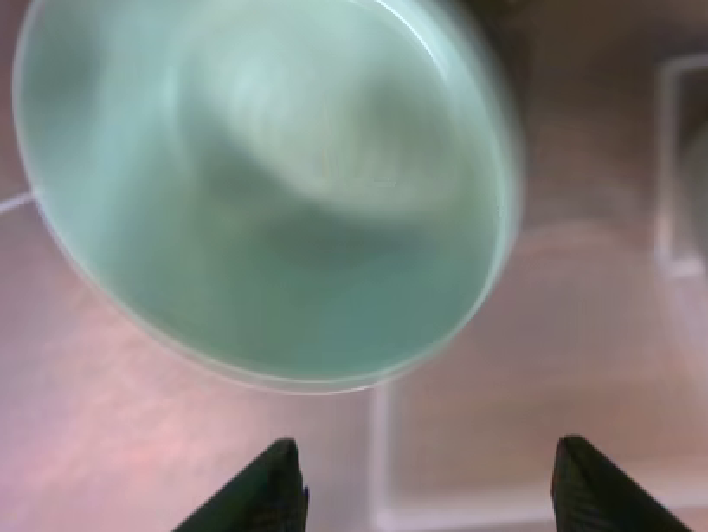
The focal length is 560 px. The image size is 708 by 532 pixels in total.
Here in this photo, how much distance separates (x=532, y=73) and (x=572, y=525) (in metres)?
0.14

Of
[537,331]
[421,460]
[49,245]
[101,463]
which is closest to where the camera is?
[537,331]

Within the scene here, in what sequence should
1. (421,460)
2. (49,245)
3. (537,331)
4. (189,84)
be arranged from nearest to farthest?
(189,84) → (537,331) → (49,245) → (421,460)

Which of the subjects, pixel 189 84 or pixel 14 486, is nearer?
pixel 189 84

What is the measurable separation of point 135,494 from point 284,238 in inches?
7.13

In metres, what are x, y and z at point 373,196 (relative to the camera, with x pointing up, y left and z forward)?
(0.024, -0.007, 0.201)

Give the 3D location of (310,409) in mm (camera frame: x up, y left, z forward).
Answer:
(-64, 18, 254)

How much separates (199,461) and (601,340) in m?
0.20

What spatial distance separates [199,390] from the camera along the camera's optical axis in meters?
0.26

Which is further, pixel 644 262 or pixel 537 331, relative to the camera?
pixel 537 331

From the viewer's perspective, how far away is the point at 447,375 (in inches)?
9.14

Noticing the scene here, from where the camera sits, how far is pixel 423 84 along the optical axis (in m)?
0.18

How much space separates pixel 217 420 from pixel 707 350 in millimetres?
213

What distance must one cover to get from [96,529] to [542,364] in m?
0.26

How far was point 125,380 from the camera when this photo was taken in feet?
0.86

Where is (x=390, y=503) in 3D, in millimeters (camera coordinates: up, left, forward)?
(-116, -18, 275)

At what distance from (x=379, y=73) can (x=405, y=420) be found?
5.78 inches

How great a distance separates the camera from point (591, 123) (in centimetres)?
17.5

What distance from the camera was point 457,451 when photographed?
251 mm

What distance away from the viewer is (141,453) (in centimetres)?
28.4

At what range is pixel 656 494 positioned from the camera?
24.5 centimetres

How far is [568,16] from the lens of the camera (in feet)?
0.53

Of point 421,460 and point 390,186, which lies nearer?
point 390,186
